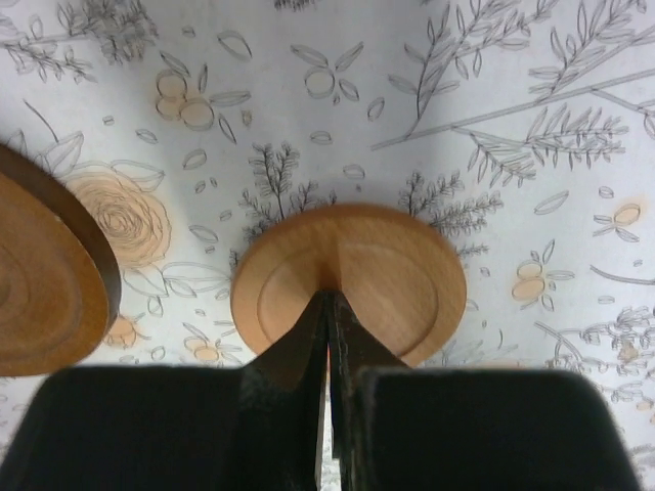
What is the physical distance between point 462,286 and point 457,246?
1.5 centimetres

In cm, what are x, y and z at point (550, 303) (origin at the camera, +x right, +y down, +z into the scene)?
(9.0, 2.2, 16.4)

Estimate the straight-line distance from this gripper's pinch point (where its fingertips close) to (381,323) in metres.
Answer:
0.03

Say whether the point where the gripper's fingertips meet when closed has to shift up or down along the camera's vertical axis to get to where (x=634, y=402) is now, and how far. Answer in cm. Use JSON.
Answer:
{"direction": "down", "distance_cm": 6.2}

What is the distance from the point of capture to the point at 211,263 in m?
0.15

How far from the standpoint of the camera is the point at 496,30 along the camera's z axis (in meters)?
0.10

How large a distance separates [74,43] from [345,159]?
0.260 feet

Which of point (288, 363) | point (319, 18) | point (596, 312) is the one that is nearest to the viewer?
point (288, 363)

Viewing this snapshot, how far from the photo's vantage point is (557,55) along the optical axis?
10.9 cm

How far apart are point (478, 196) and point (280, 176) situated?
66mm

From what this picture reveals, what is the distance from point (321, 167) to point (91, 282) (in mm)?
89

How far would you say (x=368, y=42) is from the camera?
0.11 m

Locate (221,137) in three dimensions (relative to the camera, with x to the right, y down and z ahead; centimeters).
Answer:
(-3.3, -3.4, 12.0)

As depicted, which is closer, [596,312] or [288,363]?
[288,363]

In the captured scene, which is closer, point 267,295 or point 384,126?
point 384,126

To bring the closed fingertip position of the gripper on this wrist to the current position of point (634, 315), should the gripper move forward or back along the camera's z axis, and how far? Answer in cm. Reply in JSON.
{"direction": "forward", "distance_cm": 2.0}

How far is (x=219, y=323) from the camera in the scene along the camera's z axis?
16.6cm

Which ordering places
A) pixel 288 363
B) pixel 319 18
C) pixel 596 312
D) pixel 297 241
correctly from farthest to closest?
pixel 596 312, pixel 297 241, pixel 319 18, pixel 288 363

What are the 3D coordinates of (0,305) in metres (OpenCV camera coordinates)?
(-0.122, 0.020, 0.146)

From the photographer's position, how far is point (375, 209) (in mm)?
132

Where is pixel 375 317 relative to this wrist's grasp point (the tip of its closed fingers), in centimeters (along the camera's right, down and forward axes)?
(1.8, 0.8, 0.7)

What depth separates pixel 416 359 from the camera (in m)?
0.17

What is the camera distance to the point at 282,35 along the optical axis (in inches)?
4.11

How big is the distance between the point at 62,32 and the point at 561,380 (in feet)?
0.43

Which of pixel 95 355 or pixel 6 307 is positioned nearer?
pixel 6 307

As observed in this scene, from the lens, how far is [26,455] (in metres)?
0.03

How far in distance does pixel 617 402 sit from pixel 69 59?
0.28 metres
